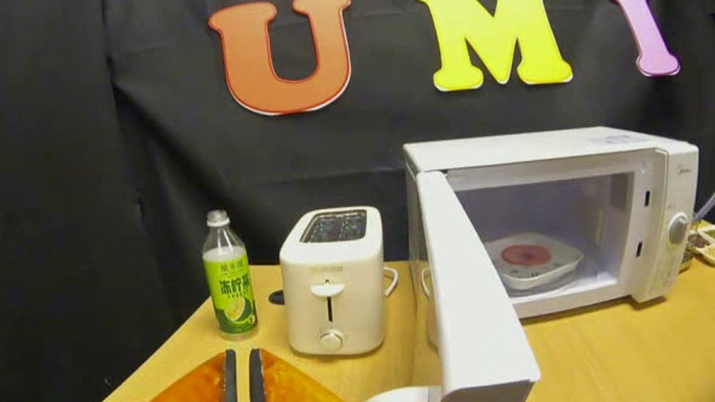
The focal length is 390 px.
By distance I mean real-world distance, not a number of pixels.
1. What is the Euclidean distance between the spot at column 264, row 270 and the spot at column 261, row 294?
approx. 9.9 cm
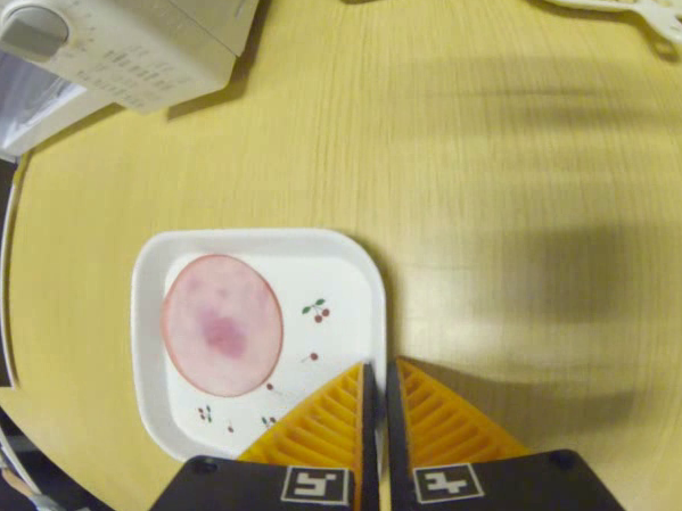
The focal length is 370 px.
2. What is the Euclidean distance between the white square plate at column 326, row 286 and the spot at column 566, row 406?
approx. 12.9 cm
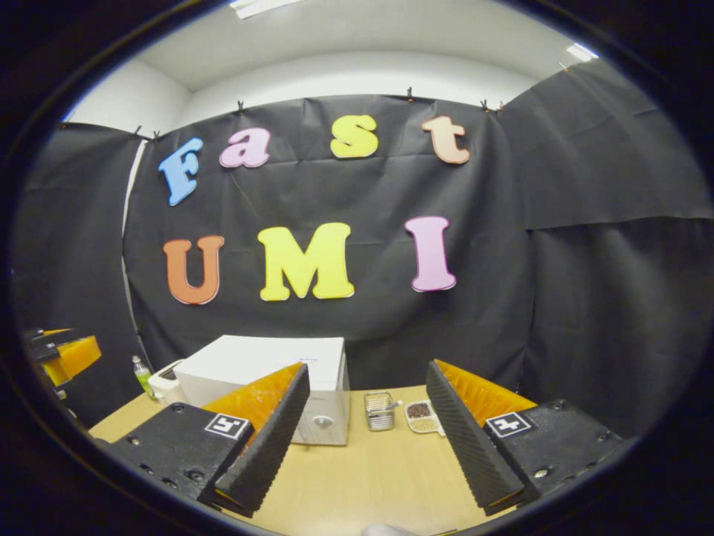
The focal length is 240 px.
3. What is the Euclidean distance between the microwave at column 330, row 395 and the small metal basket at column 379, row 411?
approx. 24.6 cm
